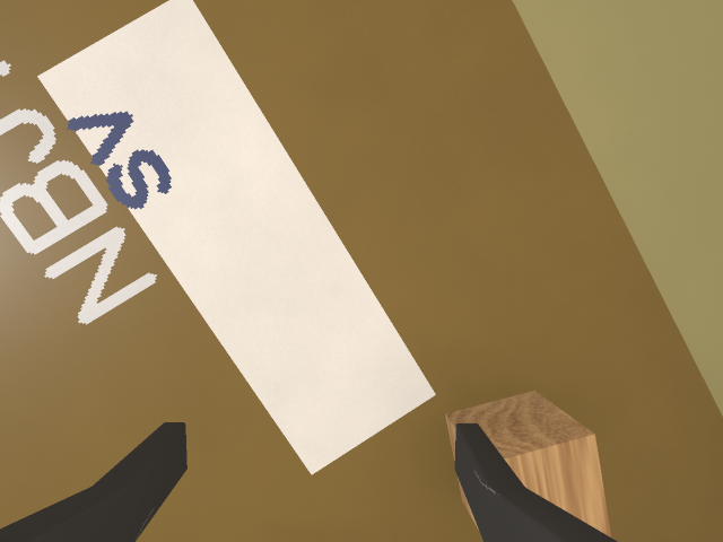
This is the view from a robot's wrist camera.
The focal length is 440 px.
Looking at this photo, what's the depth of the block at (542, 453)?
12.4 centimetres.
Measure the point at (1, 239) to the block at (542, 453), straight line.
17.3 centimetres.
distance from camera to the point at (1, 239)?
13.4 centimetres.
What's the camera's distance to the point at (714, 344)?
16.7 centimetres.
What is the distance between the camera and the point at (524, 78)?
14.8 centimetres.
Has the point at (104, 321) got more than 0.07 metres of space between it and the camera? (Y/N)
Y.
